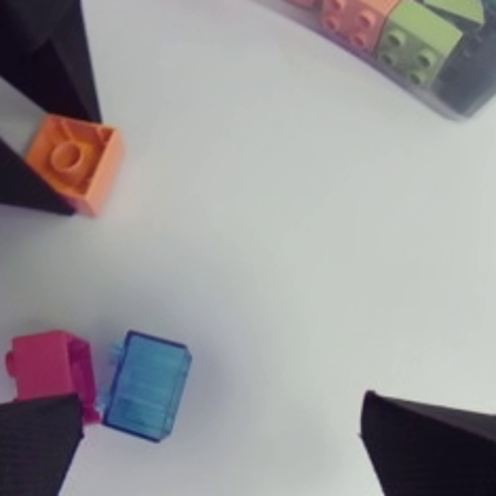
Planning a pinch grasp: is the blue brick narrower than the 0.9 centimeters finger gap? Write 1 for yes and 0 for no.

0

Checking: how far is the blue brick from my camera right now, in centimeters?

14.3

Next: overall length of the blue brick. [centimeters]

3.1

